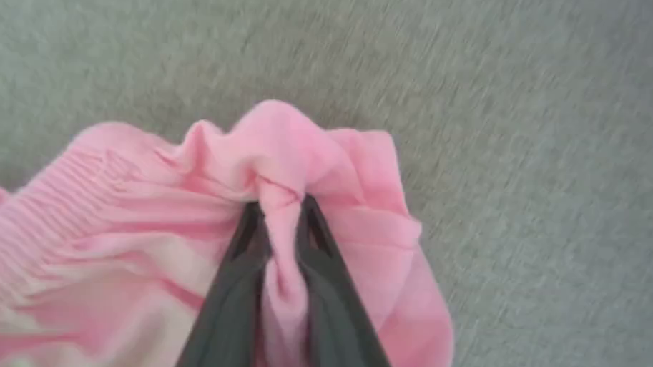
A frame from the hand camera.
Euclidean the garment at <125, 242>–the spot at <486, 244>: 5.2 in
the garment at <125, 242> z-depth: 4.7 in
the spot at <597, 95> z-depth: 5.7 in
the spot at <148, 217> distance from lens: 4.6 in
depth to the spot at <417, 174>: 5.4 in
